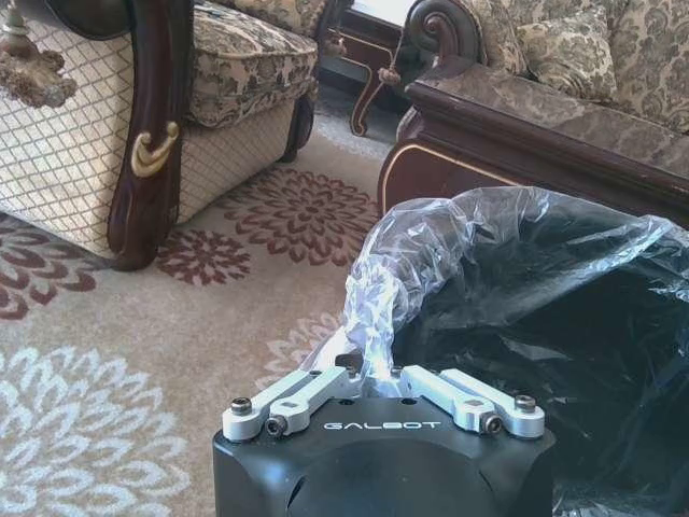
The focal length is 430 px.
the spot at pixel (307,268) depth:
107.2 cm
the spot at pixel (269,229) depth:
116.8 cm
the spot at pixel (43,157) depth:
74.0 cm
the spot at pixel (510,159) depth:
72.2 cm
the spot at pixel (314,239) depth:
119.7 cm
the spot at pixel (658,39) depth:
196.9 cm
